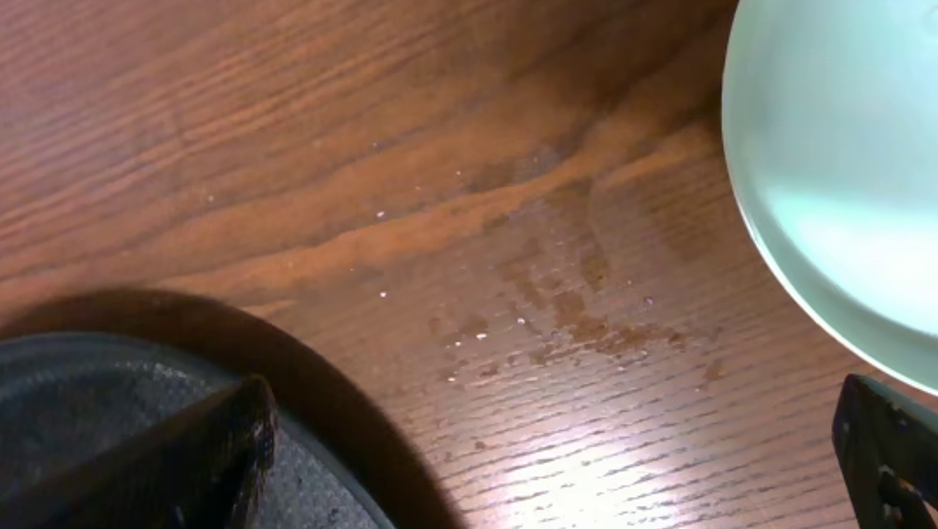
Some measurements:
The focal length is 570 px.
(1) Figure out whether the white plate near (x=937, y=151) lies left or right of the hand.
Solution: Right
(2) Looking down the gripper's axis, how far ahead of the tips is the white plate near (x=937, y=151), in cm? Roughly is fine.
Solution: 11 cm
